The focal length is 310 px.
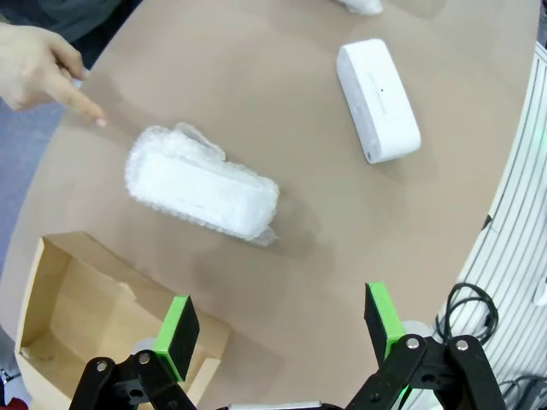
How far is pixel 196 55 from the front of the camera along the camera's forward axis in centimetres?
36.9

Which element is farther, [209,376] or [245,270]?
[245,270]

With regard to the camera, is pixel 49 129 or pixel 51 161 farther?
pixel 49 129

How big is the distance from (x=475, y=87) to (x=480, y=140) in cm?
8.2

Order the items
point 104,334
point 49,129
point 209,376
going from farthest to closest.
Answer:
1. point 49,129
2. point 104,334
3. point 209,376

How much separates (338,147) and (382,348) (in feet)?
0.966

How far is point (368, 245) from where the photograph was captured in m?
0.366

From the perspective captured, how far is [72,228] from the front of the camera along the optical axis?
368 mm

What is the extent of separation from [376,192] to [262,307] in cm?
19.7

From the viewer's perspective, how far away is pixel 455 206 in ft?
1.200

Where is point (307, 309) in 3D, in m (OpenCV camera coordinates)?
(0.038, 0.122, 0.366)

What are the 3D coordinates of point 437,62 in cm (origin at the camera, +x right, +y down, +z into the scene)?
(23.0, -21.0, 36.7)

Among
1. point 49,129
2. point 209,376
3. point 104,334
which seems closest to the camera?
point 209,376

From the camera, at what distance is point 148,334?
14.28 inches

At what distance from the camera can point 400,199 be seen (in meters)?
0.366

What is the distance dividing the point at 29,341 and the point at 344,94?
537mm

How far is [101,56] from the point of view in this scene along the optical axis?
1.218ft

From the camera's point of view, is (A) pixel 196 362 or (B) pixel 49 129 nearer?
(A) pixel 196 362

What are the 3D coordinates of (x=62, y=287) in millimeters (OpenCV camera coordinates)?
(-306, 111, 363)

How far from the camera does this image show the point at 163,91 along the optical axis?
36.9 cm

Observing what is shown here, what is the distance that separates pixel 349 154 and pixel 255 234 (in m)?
0.159

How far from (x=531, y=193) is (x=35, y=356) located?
919 millimetres

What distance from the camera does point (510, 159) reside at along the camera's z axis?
0.497 meters
